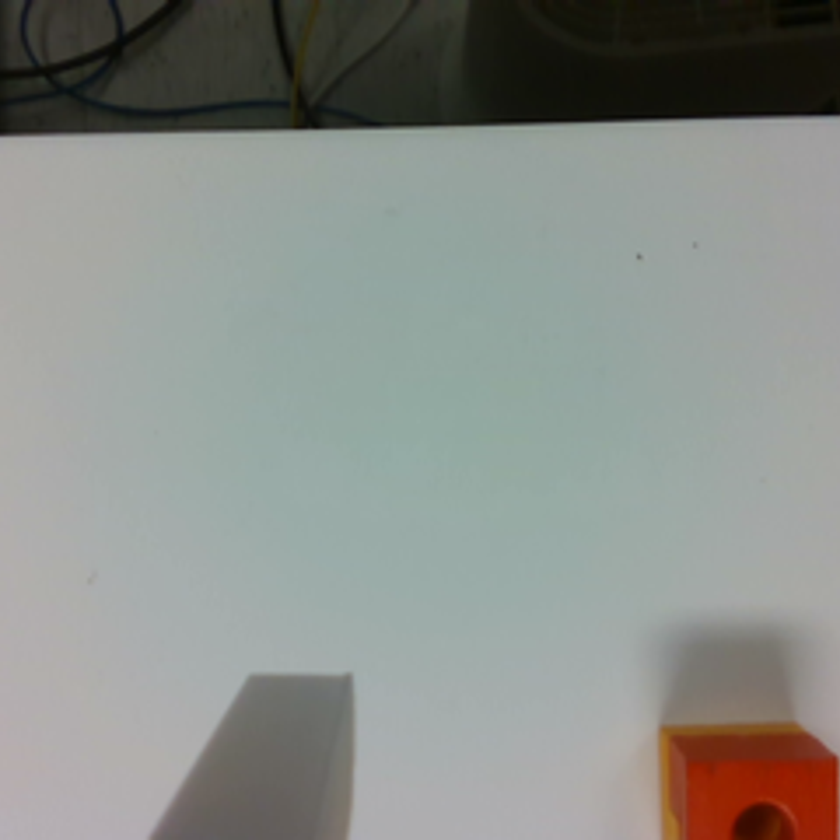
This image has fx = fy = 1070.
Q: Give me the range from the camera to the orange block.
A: 28.1 cm
